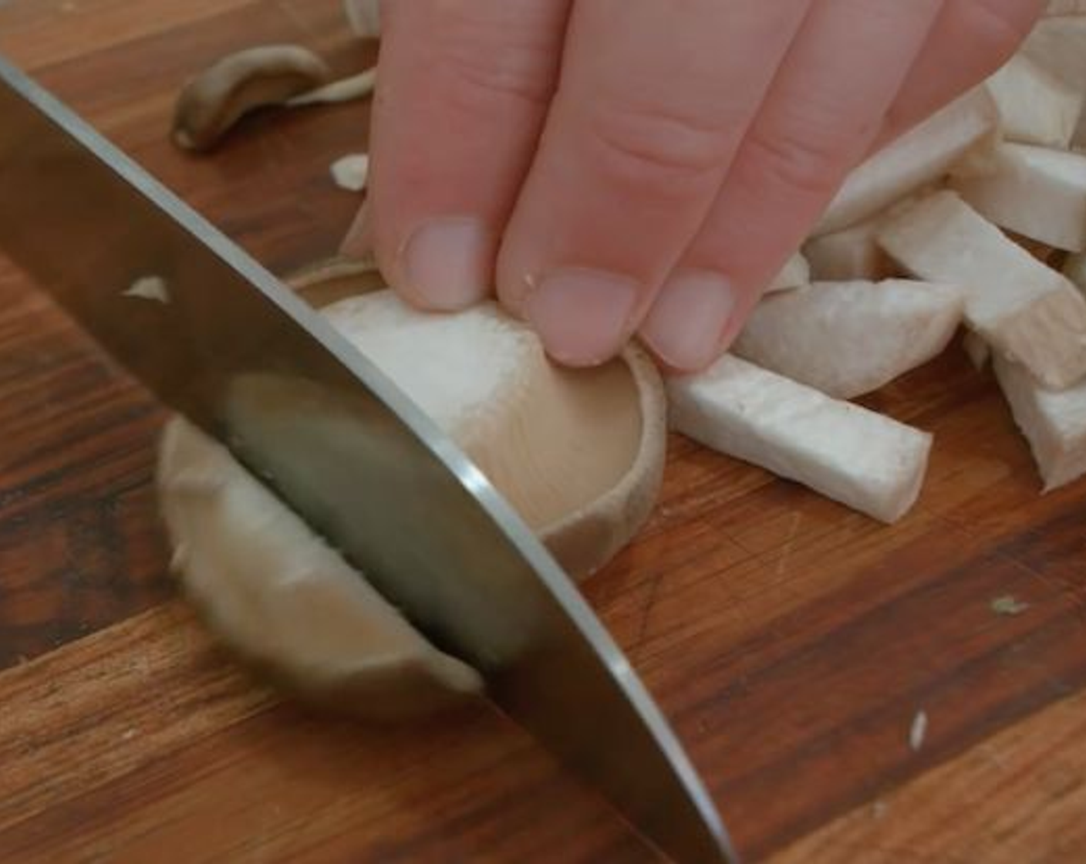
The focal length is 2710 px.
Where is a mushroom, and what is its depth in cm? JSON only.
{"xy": [497, 426], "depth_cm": 30.8}
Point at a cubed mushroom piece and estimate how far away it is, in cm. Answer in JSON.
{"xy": [803, 435], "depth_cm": 31.9}
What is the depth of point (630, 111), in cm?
29.4
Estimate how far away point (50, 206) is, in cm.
32.6
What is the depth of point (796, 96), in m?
0.30
